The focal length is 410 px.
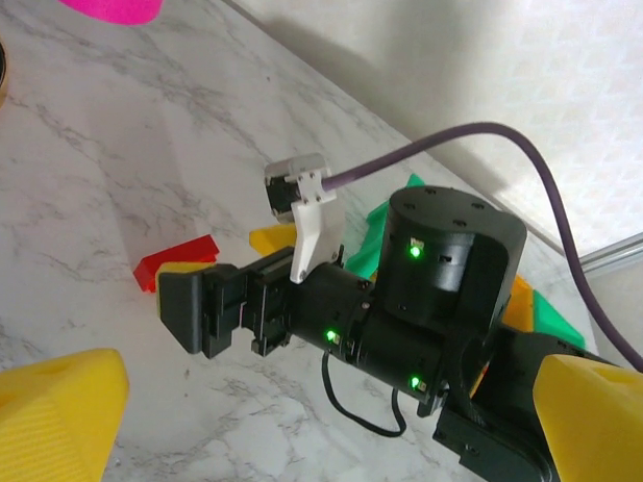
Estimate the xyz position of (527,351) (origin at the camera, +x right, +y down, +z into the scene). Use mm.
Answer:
(112, 60, 219)

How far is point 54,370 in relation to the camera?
78 mm

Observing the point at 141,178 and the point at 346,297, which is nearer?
the point at 346,297

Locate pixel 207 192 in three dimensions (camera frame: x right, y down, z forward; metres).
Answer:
(-0.115, -0.050, 0.415)

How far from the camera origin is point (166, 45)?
46.9 cm

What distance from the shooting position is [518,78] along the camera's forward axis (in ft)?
2.009

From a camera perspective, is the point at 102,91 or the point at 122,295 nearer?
the point at 122,295

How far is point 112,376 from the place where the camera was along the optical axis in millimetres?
89

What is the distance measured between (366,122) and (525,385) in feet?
1.712

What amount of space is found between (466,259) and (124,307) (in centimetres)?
26.1

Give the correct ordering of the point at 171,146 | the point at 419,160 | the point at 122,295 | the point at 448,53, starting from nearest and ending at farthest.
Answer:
1. the point at 122,295
2. the point at 171,146
3. the point at 448,53
4. the point at 419,160

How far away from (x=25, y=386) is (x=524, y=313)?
56.9 centimetres

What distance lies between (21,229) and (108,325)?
0.096m

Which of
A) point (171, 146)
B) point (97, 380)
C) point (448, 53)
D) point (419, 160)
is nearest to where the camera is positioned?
point (97, 380)

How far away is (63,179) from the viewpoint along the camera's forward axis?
0.336 m

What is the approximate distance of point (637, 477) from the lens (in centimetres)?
6.7

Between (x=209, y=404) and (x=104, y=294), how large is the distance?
0.120m

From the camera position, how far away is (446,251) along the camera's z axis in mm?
190

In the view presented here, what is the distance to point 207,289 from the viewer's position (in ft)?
0.794

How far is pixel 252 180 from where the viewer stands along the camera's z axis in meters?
0.456

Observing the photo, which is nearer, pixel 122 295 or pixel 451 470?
pixel 122 295

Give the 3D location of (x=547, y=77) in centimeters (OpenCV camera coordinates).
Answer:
(33.8, -24.5, 60.4)

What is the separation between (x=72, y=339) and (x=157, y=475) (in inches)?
4.47
